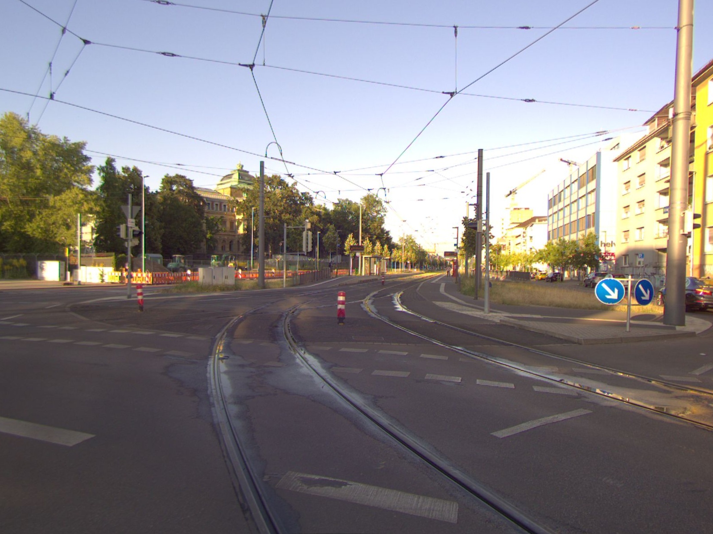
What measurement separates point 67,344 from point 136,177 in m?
77.6

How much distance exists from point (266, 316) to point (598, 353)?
786 cm

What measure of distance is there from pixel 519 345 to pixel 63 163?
69.0 meters

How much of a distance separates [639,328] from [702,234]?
2798 cm

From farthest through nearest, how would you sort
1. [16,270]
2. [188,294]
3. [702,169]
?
[16,270]
[702,169]
[188,294]

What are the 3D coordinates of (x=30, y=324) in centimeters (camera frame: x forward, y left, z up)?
(950, 730, -124)

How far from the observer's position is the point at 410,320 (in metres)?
11.7

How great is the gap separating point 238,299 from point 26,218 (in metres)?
59.6

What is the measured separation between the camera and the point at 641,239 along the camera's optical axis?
47656 millimetres

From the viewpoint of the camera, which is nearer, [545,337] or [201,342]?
[201,342]

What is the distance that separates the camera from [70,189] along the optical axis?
56240 mm

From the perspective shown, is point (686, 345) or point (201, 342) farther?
point (686, 345)

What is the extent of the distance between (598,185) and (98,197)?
6945 cm

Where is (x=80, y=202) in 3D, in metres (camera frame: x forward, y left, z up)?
(57.69, 37.28, 8.37)

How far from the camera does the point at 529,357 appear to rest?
7.38 metres

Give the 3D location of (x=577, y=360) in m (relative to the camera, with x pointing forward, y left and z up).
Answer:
(7.17, -3.52, -1.45)

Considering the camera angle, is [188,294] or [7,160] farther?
[7,160]

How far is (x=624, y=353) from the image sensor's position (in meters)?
7.76

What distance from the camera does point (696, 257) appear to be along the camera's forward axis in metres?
32.2

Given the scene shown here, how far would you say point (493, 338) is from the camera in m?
9.15

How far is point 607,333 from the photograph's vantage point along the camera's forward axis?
9960mm

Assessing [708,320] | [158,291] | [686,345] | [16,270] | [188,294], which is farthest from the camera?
[16,270]

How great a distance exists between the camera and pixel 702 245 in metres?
31.7
